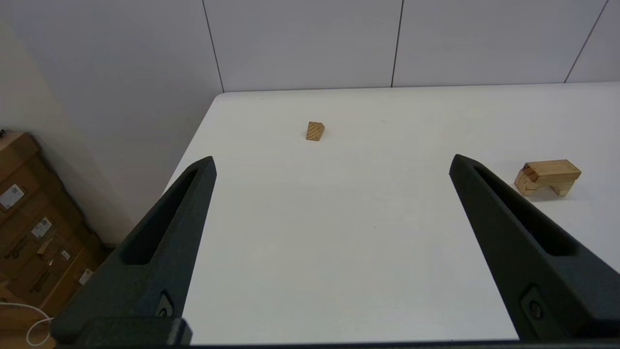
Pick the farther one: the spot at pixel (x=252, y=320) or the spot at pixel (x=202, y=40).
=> the spot at pixel (x=202, y=40)
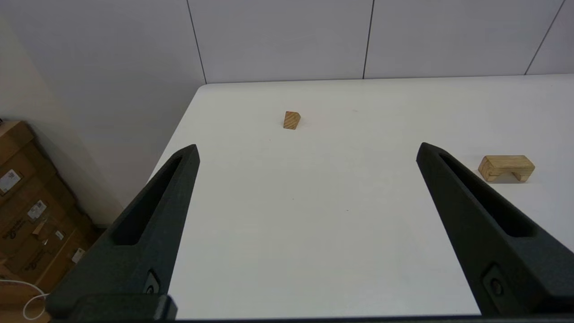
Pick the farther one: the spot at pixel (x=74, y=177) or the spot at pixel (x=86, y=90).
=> the spot at pixel (x=74, y=177)
